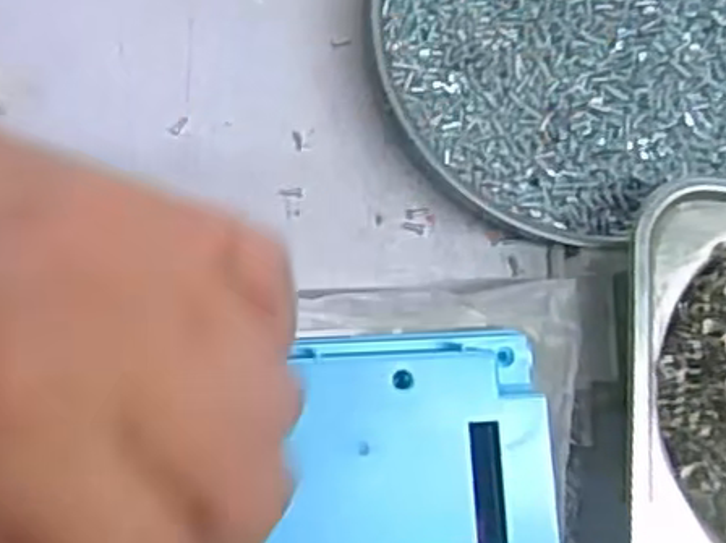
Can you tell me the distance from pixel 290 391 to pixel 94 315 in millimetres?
50

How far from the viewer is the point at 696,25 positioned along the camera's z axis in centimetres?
31.1

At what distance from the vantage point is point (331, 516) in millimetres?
226

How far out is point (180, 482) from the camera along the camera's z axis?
15.9 centimetres

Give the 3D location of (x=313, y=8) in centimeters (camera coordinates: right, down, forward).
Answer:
(-1.6, -8.6, 31.2)

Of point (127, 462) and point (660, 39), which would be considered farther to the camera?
point (660, 39)

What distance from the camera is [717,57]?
1.013ft

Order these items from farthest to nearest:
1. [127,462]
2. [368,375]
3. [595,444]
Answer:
[595,444] > [368,375] > [127,462]

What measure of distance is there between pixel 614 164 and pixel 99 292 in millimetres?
194

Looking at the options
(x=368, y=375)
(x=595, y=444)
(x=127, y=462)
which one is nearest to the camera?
(x=127, y=462)

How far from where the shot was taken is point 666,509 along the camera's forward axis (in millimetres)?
260

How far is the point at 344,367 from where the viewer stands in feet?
0.76

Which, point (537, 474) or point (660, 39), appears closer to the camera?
point (537, 474)

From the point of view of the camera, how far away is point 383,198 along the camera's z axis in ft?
1.00

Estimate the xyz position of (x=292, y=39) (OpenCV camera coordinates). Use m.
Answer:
(-0.023, -0.076, 0.309)

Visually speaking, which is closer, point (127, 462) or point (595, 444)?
point (127, 462)

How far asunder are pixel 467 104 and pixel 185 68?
0.296 ft

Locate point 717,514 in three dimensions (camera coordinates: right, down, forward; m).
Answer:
(0.091, 0.063, 0.265)

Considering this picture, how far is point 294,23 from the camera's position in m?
0.31

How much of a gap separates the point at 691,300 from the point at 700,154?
5.6cm

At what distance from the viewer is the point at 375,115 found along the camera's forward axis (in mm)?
308

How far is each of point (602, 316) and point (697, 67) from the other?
0.08m

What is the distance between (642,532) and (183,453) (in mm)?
147
